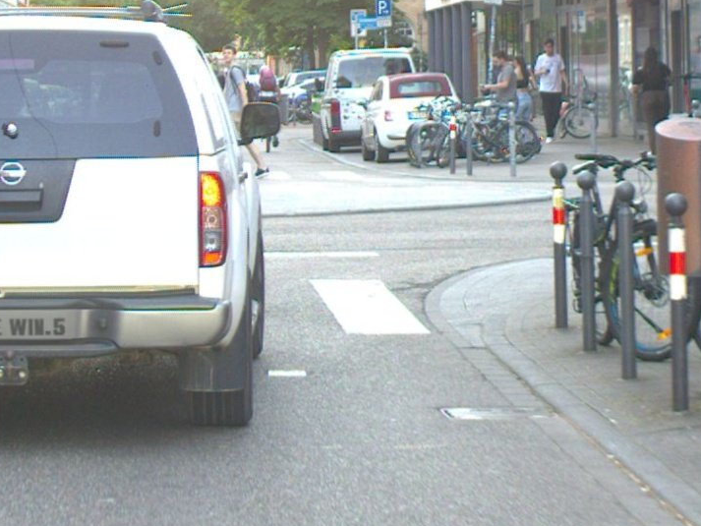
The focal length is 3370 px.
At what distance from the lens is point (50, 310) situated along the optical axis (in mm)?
13293

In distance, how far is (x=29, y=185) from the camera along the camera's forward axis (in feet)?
43.3

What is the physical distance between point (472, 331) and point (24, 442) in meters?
6.10

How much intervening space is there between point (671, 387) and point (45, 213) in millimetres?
3684

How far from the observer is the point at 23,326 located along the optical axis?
13.2m

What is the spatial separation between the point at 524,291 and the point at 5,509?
422 inches

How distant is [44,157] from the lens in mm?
13239

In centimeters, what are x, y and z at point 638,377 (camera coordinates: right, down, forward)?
(137, 54, 1617)

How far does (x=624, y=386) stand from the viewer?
1579 cm

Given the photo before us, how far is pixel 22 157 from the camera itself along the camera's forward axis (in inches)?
523

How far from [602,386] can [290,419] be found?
1.84 m

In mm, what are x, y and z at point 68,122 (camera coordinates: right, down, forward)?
(-1107, -550, 13206)

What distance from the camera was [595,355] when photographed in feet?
57.4

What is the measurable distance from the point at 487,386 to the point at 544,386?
0.89ft

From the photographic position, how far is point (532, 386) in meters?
16.3

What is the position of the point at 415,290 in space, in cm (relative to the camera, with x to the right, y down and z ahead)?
(43, 18, 2252)

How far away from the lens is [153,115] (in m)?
14.7

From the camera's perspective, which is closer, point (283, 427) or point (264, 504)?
point (264, 504)

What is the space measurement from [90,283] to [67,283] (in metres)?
0.09
